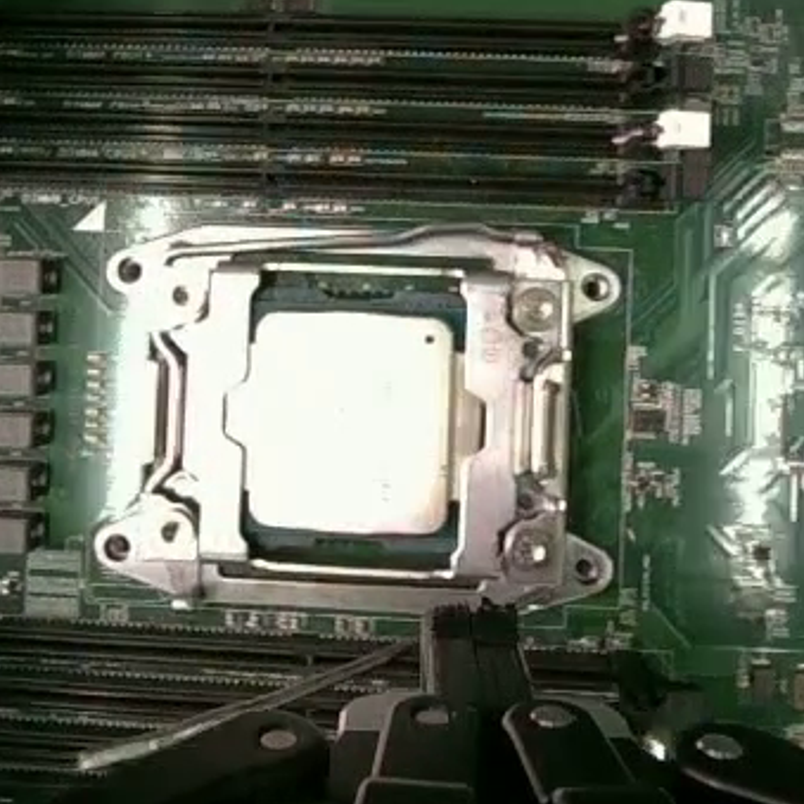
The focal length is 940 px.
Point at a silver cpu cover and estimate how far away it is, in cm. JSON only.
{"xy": [354, 420], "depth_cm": 18.1}
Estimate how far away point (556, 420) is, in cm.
18.2
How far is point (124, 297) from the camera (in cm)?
19.3
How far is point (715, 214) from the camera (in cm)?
18.8
